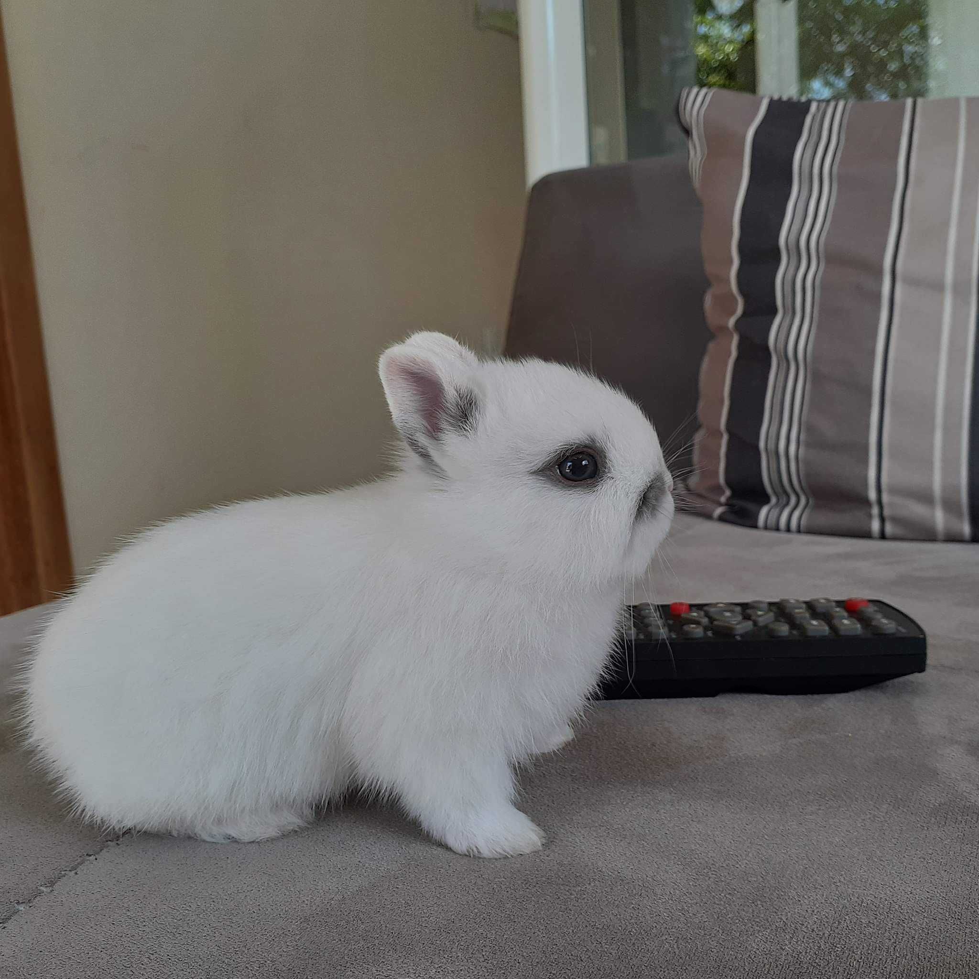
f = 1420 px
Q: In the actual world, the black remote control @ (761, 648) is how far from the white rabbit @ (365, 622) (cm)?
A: 12.3
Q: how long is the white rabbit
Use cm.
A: 16.8
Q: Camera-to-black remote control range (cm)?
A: 40.5
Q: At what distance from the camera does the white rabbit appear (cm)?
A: 34.7
